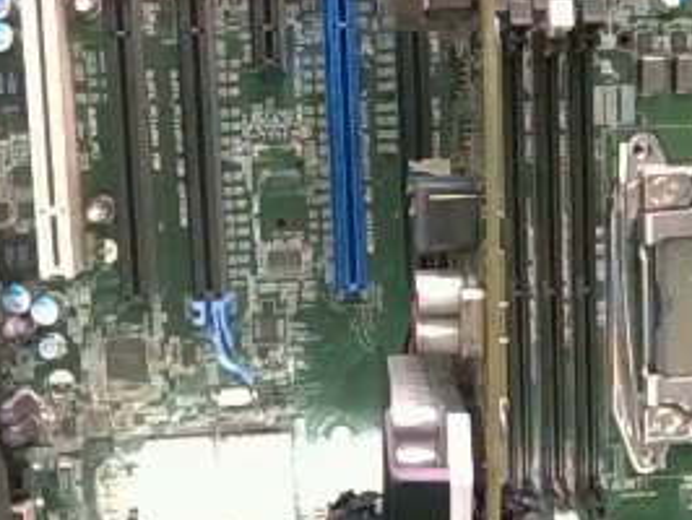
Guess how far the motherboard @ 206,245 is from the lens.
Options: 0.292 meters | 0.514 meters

0.292 meters

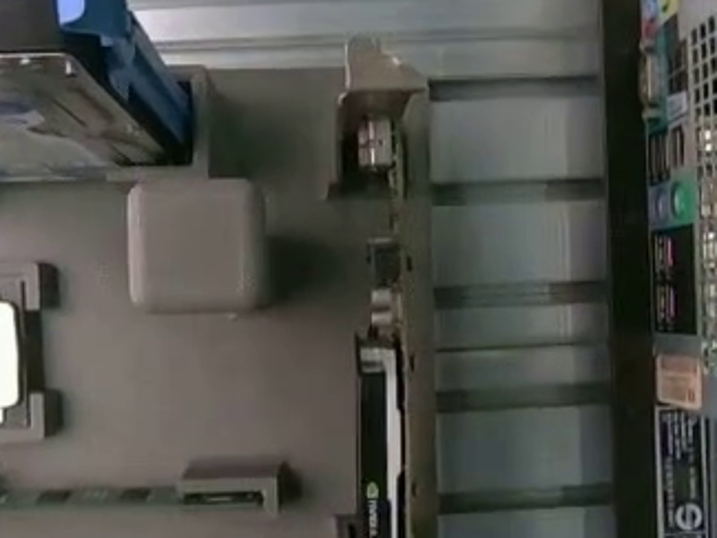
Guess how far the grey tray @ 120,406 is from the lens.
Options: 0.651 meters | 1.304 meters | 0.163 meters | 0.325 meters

0.325 meters

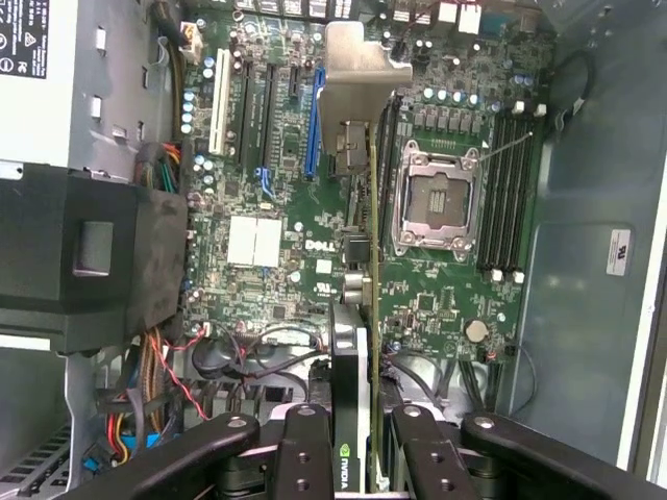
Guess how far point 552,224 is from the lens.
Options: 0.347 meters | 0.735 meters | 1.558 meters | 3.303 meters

0.347 meters

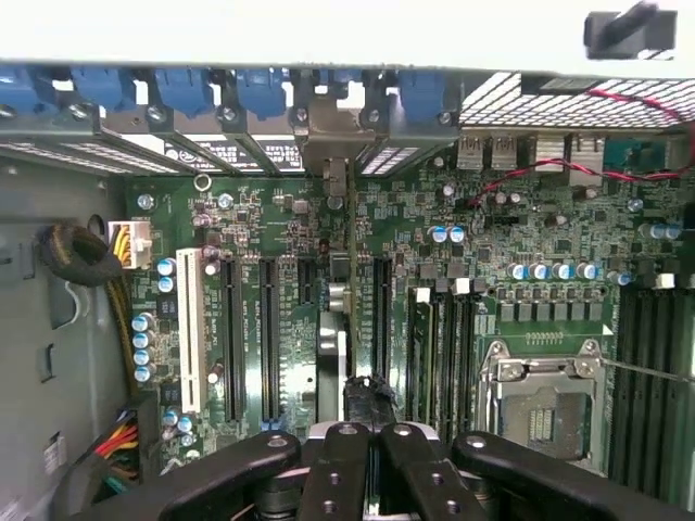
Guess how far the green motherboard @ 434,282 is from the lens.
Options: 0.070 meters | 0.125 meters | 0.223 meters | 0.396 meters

0.223 meters

